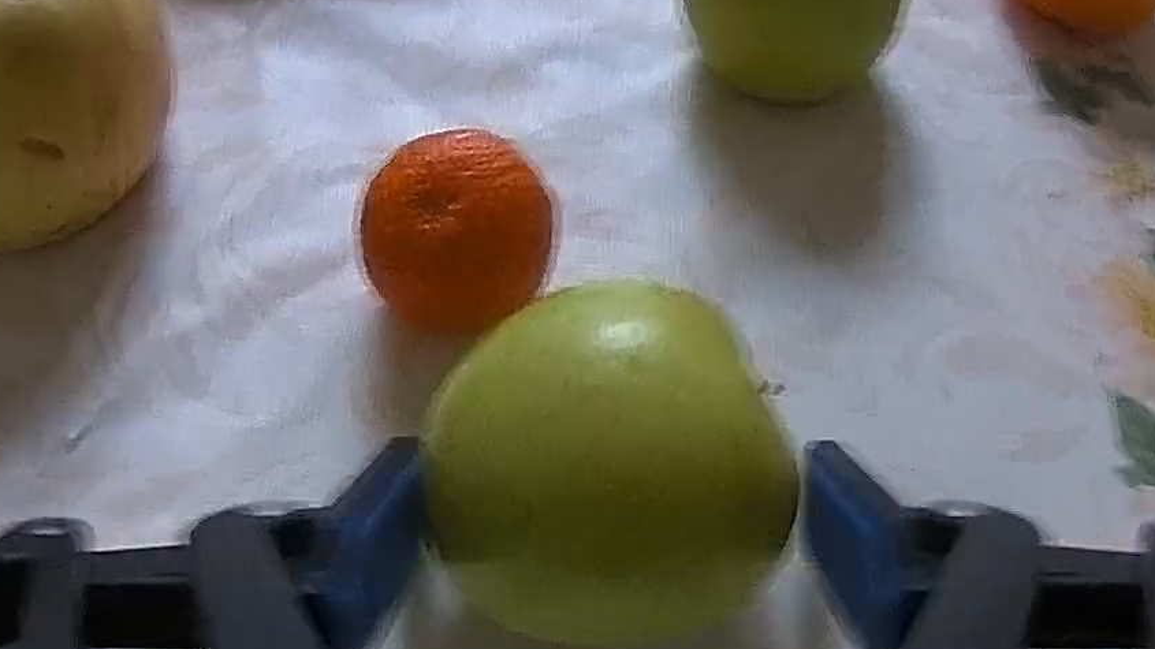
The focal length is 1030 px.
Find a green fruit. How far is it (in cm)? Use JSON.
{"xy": [611, 474], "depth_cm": 11.2}
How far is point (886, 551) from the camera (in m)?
0.10
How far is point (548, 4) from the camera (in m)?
0.24
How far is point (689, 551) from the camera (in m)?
0.11
